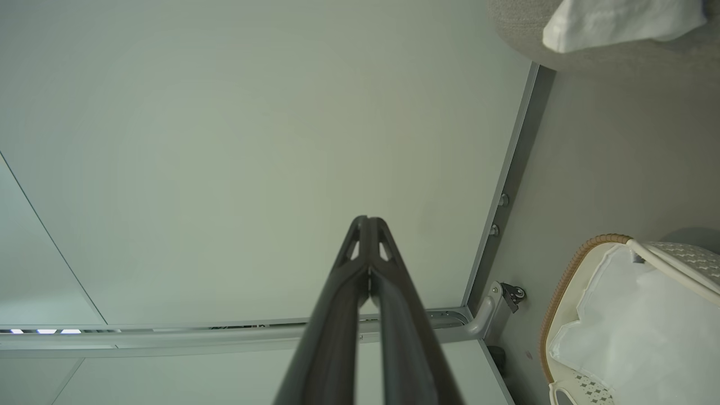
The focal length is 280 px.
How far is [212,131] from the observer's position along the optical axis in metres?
0.584

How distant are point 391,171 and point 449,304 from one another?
53.5cm

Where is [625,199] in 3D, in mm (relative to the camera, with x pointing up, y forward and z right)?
(3, 454, 456)

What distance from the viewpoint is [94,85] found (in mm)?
515

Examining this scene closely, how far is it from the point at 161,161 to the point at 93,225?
0.275 metres

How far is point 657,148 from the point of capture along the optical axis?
0.401 metres

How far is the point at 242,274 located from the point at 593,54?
2.756 ft

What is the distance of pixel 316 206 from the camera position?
2.281ft

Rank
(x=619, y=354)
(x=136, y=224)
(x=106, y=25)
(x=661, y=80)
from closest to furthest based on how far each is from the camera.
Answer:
(x=661, y=80), (x=619, y=354), (x=106, y=25), (x=136, y=224)

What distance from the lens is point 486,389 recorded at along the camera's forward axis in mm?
680

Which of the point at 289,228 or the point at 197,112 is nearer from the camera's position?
the point at 197,112

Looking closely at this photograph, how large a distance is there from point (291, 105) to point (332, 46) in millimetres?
143

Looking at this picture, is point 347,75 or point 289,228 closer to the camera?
point 347,75

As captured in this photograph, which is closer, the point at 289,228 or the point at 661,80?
the point at 661,80

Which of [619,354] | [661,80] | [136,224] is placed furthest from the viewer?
[136,224]

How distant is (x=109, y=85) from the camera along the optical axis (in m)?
0.518

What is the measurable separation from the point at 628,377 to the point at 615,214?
0.261 meters

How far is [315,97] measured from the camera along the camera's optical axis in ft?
1.874

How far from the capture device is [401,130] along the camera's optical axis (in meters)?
0.618

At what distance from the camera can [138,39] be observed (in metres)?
0.491

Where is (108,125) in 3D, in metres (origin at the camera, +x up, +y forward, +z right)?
(0.159, 0.553, -0.524)

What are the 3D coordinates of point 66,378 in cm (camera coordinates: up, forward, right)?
(-46.4, 66.5, -76.8)

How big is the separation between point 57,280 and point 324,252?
0.739 metres
